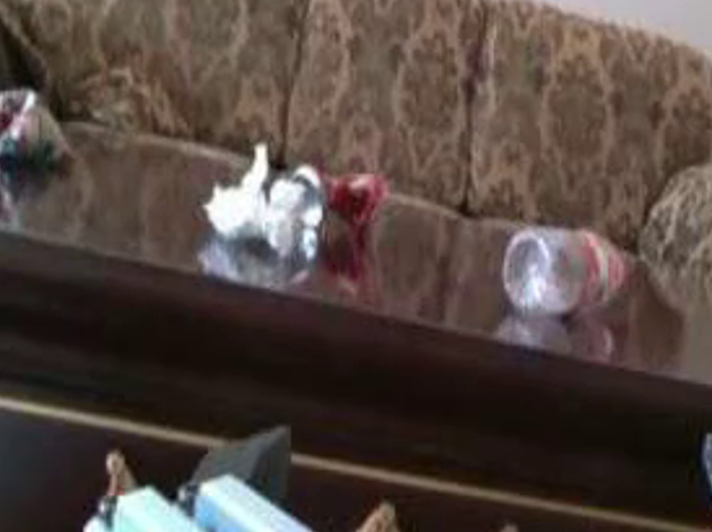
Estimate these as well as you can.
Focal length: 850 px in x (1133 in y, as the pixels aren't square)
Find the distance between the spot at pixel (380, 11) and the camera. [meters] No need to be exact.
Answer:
2.5
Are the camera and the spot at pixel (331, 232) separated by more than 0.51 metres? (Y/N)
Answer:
Y.
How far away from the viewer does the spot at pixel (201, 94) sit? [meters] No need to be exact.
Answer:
2.4
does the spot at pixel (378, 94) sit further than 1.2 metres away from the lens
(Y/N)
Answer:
Y.
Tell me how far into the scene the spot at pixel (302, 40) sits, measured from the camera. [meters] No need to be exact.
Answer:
2.5
